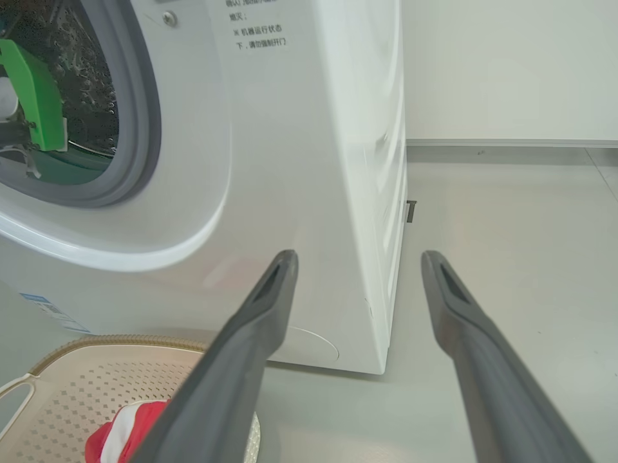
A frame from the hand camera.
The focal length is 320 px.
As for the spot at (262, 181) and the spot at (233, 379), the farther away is the spot at (262, 181).
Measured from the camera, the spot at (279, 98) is twenty centimetres away.
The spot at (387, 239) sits forty-two centimetres from the camera.
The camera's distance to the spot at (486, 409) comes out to six centimetres.
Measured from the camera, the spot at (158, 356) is forty-one centimetres away.
